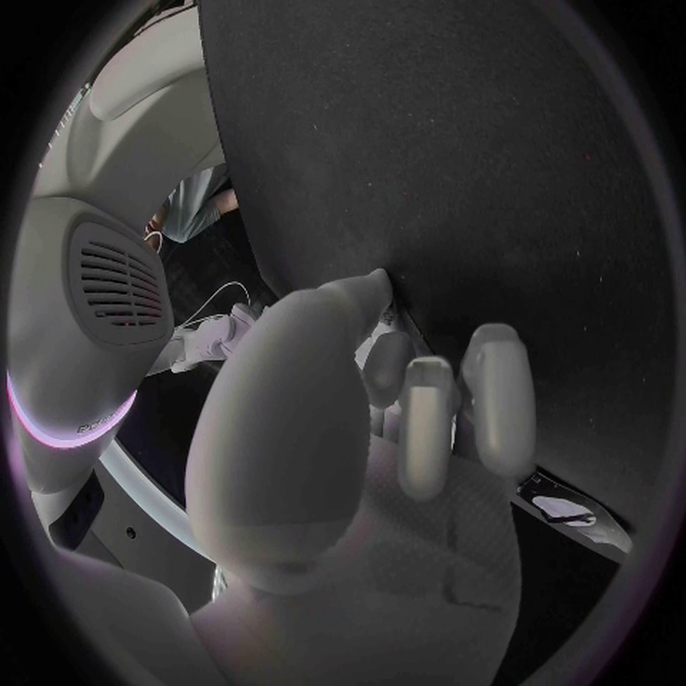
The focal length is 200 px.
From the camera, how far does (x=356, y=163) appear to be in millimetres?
78

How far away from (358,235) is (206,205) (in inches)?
31.71

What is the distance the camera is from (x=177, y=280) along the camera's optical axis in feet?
3.016

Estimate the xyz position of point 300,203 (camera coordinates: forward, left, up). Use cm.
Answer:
(13.8, 3.5, 9.0)

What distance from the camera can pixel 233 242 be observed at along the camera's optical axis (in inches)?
38.99

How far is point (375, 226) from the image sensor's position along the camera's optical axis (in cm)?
10.2

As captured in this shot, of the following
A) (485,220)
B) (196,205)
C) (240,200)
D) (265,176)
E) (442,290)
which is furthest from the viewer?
(196,205)

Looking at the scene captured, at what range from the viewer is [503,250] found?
5.6 cm

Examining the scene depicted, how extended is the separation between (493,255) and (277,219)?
20.3 cm

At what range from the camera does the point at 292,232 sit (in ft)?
0.618

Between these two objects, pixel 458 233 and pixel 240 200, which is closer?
pixel 458 233

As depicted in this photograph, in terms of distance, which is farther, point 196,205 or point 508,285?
point 196,205

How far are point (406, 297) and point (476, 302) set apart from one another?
5.2 centimetres

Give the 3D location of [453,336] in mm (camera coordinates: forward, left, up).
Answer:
(116, -72, 3)

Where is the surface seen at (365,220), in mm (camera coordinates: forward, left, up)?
(104, -12, 57)

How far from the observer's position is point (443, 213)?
6.6cm

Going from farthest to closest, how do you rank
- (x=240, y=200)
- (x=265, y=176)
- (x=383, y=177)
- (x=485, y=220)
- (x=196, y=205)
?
(x=196, y=205) → (x=240, y=200) → (x=265, y=176) → (x=383, y=177) → (x=485, y=220)

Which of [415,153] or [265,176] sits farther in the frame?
[265,176]

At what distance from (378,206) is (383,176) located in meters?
0.016

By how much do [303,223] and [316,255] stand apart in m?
0.033

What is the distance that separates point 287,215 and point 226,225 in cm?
111.8

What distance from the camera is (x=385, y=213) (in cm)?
9.0

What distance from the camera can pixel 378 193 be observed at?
0.275 feet
